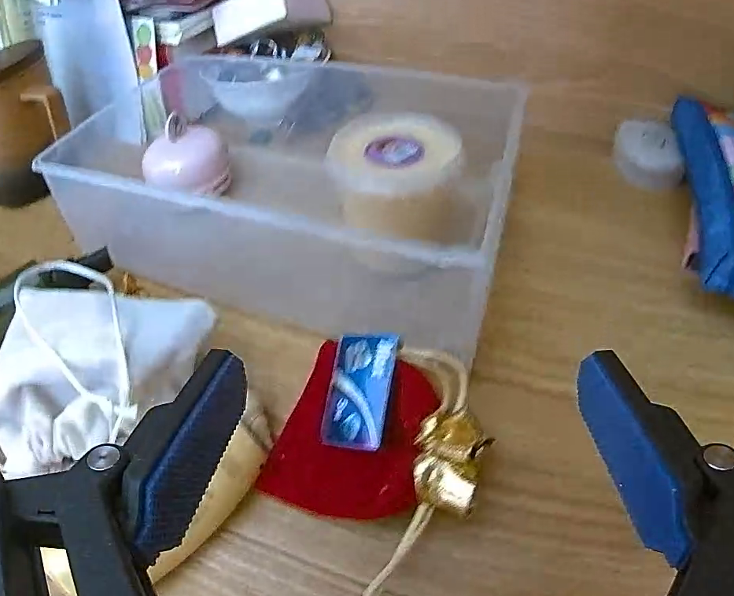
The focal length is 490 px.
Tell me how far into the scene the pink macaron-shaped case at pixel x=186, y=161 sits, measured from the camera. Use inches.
11.2 inches from the camera.

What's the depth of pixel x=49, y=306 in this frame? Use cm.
Around 18.9 centimetres.

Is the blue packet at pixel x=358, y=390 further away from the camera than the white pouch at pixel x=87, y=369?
Yes

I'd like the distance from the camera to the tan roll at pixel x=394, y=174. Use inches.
It's about 8.5 inches away.

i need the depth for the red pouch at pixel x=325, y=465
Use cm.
It's 18.5 centimetres away.

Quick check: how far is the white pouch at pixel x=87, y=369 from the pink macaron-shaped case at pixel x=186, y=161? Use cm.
Best guess: 16.6 centimetres.

